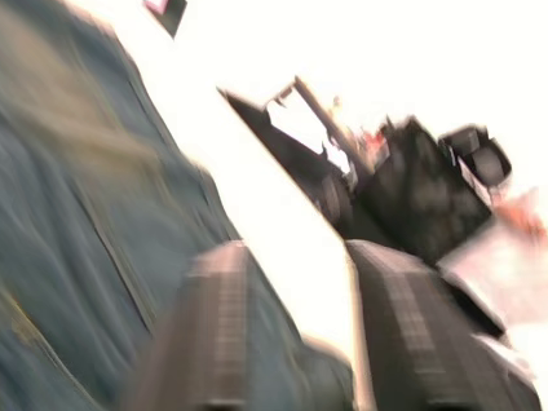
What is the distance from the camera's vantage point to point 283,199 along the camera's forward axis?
0.620 metres

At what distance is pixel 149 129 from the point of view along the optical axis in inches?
15.97

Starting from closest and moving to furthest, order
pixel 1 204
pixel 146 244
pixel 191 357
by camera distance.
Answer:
pixel 191 357, pixel 1 204, pixel 146 244

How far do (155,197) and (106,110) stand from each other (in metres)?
0.082

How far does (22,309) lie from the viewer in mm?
181

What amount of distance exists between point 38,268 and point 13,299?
22mm

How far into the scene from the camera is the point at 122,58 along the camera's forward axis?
1.497ft

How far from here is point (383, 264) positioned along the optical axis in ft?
0.271

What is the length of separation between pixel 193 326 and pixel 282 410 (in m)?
0.237

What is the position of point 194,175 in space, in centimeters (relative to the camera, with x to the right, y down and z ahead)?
(-6.5, -2.4, 41.5)

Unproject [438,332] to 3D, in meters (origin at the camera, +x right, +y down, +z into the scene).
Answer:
(0.023, 0.018, 0.071)

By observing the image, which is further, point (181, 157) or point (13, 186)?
point (181, 157)

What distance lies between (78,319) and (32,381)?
40 mm

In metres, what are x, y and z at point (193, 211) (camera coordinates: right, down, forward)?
(-0.058, 0.004, 0.363)

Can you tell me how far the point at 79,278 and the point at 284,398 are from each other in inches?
5.71

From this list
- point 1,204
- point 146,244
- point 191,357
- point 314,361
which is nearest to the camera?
point 191,357

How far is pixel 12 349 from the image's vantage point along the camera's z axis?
16.4 cm

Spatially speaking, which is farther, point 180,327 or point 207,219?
point 207,219

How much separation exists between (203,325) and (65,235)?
6.90 inches

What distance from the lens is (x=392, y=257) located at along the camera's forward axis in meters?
0.086

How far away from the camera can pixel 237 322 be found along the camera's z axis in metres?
0.071

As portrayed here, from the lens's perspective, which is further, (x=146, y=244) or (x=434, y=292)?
(x=146, y=244)

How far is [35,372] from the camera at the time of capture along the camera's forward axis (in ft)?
0.545
